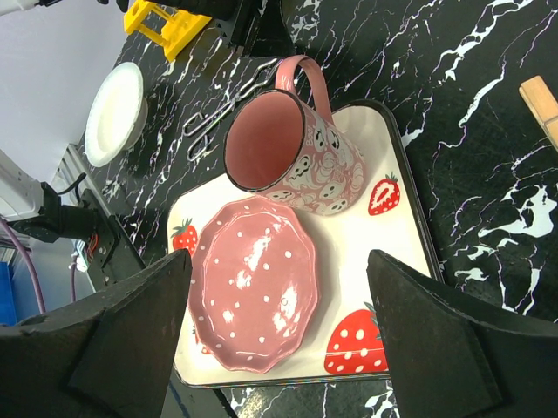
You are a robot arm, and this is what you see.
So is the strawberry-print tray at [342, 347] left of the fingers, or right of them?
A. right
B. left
A.
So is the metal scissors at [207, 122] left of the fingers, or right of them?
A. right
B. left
B.
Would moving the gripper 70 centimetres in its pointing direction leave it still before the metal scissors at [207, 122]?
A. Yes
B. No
B.
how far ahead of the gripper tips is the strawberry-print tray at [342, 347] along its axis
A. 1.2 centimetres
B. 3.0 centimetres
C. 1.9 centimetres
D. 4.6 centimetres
B.
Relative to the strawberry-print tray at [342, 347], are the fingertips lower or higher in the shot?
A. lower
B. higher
B.
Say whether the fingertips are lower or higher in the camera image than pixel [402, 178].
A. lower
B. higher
A.
